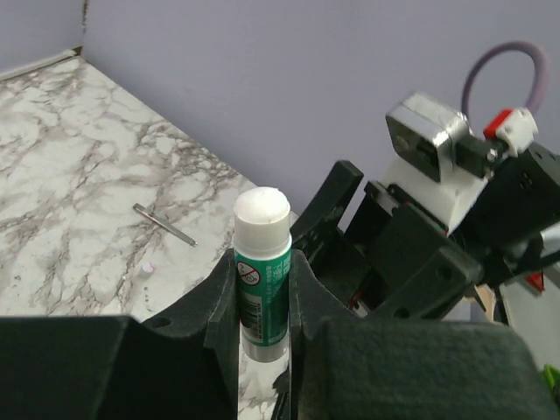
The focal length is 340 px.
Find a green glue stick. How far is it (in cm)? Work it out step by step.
Pixel: (261, 209)
Edges: (238, 274), (287, 274)
Apparent size = 287 - 238 = 49 px
Physical size: about 1.6 cm
Depth = focal length * physical size / apparent size = 340 * 1.6 / 49 = 11.1 cm
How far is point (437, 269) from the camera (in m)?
0.18
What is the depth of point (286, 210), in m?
0.11
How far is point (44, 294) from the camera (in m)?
0.46
